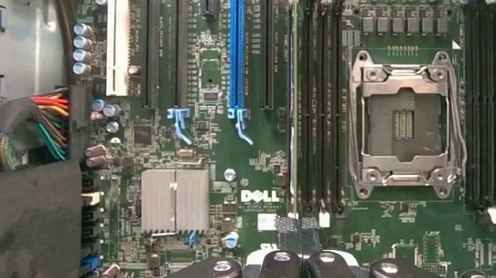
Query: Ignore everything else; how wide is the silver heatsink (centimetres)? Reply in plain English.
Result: The true width of the silver heatsink is 4.4 cm.
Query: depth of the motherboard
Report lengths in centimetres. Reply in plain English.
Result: The camera's distance to the motherboard comes out to 25.4 cm.
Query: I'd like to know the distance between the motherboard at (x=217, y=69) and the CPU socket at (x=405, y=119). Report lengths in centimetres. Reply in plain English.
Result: Measured point to point, the motherboard and the CPU socket are 13.8 cm apart.
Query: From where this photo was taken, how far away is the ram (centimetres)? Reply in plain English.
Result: The ram lies at roughly 24.9 cm from the camera.
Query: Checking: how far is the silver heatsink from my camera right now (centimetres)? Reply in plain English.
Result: Looking through the camera, the silver heatsink is about 24.3 cm away.
